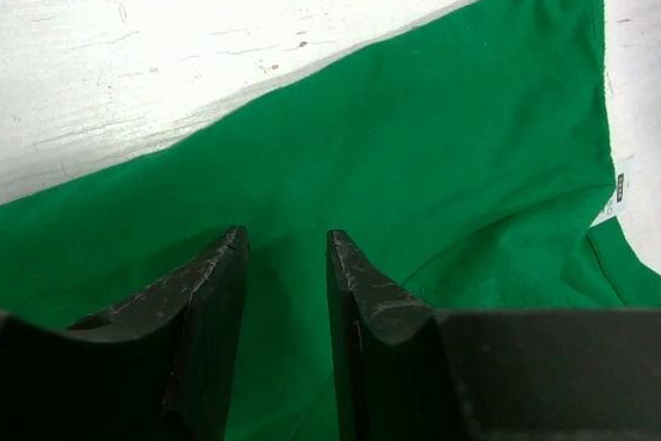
1. Is the green cloth at (450,144)'s pixel x-coordinate less than half the image width?
A. no B. yes
A
2. If the camera rolled a full turn around its lens axis, which side of the image would the green cloth at (450,144) be on, right or left?
A. right B. left
A
